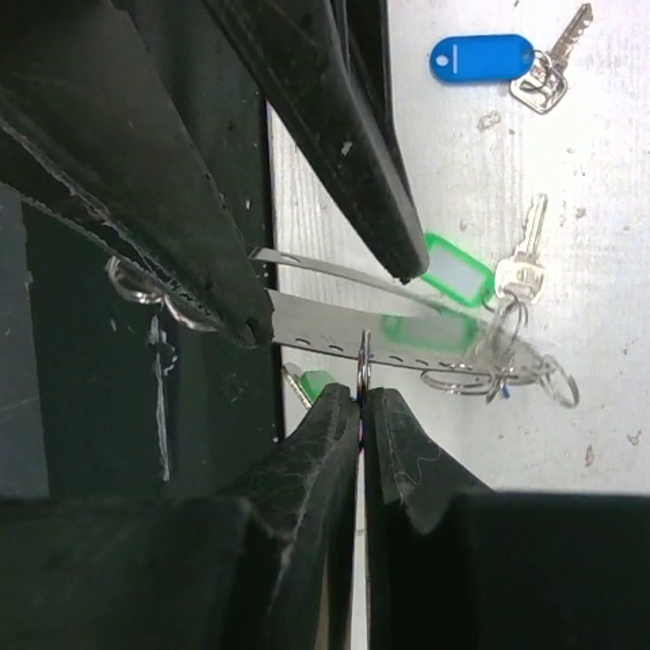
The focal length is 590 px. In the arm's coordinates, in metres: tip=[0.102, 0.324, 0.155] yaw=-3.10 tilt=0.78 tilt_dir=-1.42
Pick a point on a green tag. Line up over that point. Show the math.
Green tag: at (458, 274)
Where the gripper would land: (397, 331)
Error right in the image ≈ 0.030 m
Error up in the image ≈ 0.030 m
Image right, in the arm's axes = (cos(yaw), sin(yaw)) = (cos(-3.10), sin(-3.10)) = (-0.999, -0.042)
Image up, in the arm's axes = (-sin(yaw), cos(yaw)) = (0.042, -0.999)
Move = error right · image right + error up · image up = 0.030 · (-0.999, -0.042) + 0.030 · (0.042, -0.999) = (-0.029, -0.031) m
Goal = tip + move = (0.102, 0.324) + (-0.029, -0.031) = (0.073, 0.293) m
Length of the move = √((-0.029)² + (-0.031)²) = 0.042 m
Lined up to begin with (within 0.02 m)? 0.042 ≥ 0.02, so no
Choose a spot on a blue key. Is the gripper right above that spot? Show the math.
Blue key: at (489, 57)
Where the gripper would land: (397, 331)
Error right in the image ≈ 0.044 m
Error up in the image ≈ 0.132 m
Image right, in the arm's axes = (cos(yaw), sin(yaw)) = (cos(-3.10), sin(-3.10)) = (-0.999, -0.042)
Image up, in the arm's axes = (-sin(yaw), cos(yaw)) = (0.042, -0.999)
Move = error right · image right + error up · image up = 0.044 · (-0.999, -0.042) + 0.132 · (0.042, -0.999) = (-0.038, -0.134) m
Goal = tip + move = (0.102, 0.324) + (-0.038, -0.134) = (0.064, 0.190) m
Length of the move = √((-0.038)² + (-0.134)²) = 0.139 m
Lined up (within 0.02 m)? 0.139 ≥ 0.02, so no
